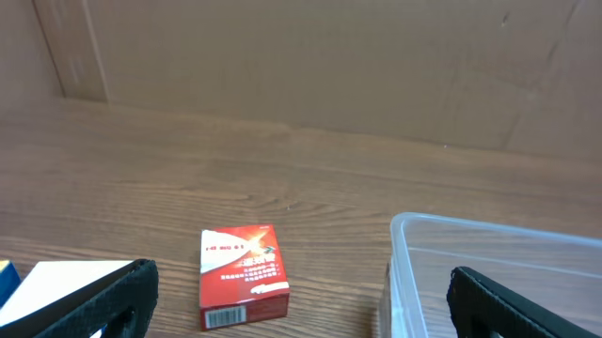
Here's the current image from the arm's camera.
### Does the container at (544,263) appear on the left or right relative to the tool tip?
right

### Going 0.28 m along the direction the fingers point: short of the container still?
No

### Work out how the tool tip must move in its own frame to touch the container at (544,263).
0.197 m to the right / 0.104 m down / 0.117 m forward

